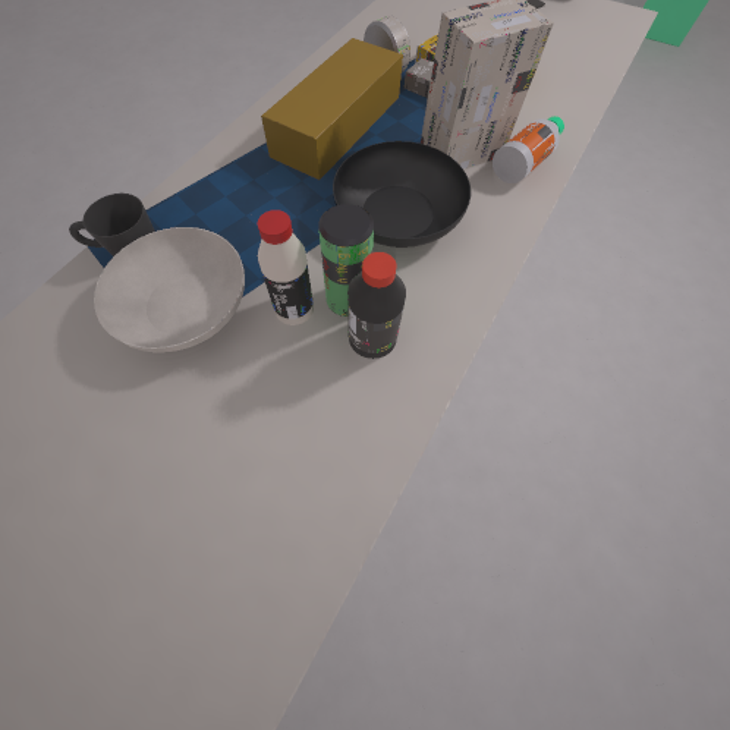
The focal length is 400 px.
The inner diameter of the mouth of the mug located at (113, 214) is 3 in.
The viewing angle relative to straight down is 24 degrees.
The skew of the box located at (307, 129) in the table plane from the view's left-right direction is 58 degrees.
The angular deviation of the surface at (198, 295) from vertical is 90 degrees.
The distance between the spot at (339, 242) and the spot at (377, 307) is 3 in.
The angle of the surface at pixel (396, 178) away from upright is 64 degrees.
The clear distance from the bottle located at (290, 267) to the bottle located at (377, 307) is 2 in.
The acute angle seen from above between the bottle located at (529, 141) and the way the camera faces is 40 degrees.
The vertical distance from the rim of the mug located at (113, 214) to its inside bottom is 2 in.
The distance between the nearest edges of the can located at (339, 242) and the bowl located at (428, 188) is 2 in.
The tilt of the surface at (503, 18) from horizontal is 0 degrees.
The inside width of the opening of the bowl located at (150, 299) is 6 in.
